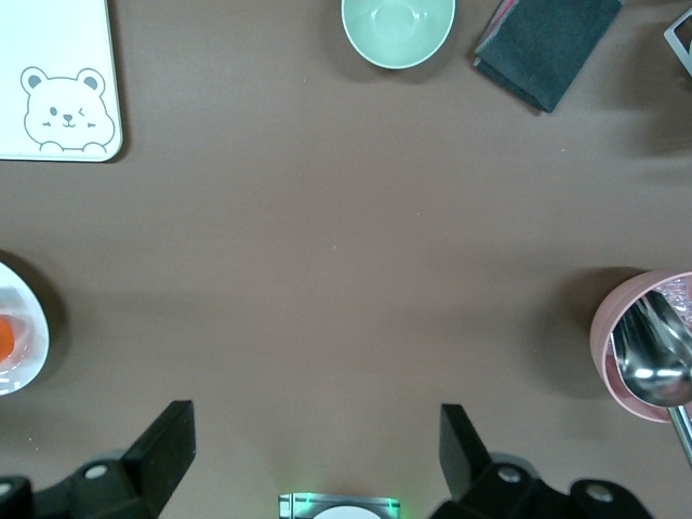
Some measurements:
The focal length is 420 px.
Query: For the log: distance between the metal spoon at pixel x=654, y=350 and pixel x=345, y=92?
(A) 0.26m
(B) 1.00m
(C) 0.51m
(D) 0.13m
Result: C
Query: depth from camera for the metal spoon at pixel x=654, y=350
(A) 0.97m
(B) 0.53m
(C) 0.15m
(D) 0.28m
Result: B
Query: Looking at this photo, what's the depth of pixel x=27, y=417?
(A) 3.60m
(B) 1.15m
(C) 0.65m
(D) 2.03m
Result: C
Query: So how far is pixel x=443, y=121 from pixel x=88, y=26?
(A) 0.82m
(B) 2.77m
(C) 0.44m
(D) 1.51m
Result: C
